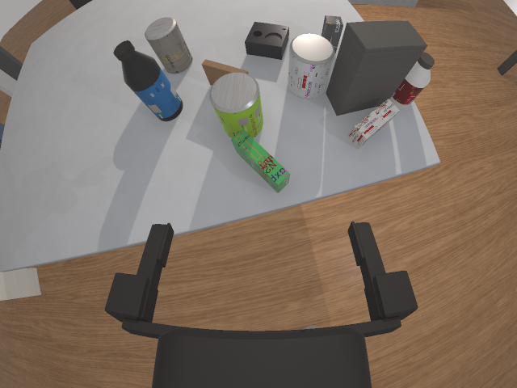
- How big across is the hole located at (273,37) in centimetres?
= 3.5
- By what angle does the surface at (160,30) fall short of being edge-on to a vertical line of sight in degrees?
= 89
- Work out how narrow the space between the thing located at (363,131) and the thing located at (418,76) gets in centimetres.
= 4.2
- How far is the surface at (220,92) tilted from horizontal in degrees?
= 0
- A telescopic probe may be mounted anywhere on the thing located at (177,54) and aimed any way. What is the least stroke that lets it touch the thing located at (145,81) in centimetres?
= 5.7
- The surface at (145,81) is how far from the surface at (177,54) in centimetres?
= 14.0
